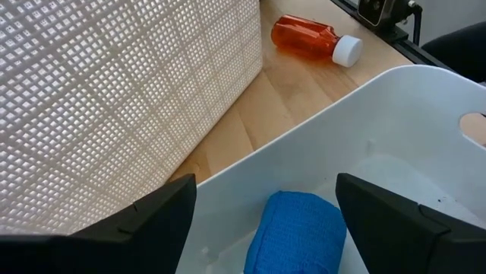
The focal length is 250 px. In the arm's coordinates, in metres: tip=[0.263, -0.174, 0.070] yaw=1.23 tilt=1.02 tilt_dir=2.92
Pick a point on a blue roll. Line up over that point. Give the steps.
Blue roll: at (295, 233)
Where the gripper would land: (276, 217)
Offset right in the picture ≈ 0.010 m
Offset up in the picture ≈ -0.010 m
Picture right, in the arm's axes = (cos(yaw), sin(yaw)) = (cos(1.23), sin(1.23)) = (0.334, 0.942)
Picture up, in the arm's axes = (-sin(yaw), cos(yaw)) = (-0.942, 0.334)
Move = offset right · picture right + offset up · picture up = 0.010 · (0.334, 0.942) + (-0.010) · (-0.942, 0.334) = (0.013, 0.006) m
Goal = tip + move = (0.263, -0.174) + (0.013, 0.006) = (0.276, -0.168) m
Distance to move = √(0.013² + 0.006²) = 0.014 m
Already lined up (within 0.02 m)? 0.014 < 0.02, so yes
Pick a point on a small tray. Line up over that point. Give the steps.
Small tray: at (395, 144)
Where the gripper would land: (276, 217)
Offset right in the picture ≈ 0.092 m
Offset up in the picture ≈ 0.059 m
Picture right, in the arm's axes = (cos(yaw), sin(yaw)) = (cos(1.23), sin(1.23)) = (0.334, 0.942)
Picture up, in the arm's axes = (-sin(yaw), cos(yaw)) = (-0.942, 0.334)
Move = offset right · picture right + offset up · picture up = 0.092 · (0.334, 0.942) + 0.059 · (-0.942, 0.334) = (-0.025, 0.106) m
Goal = tip + move = (0.263, -0.174) + (-0.025, 0.106) = (0.238, -0.068) m
Distance to move = √((-0.025)² + 0.106²) = 0.109 m
Already lined up (within 0.02 m)? 0.109 ≥ 0.02, so no
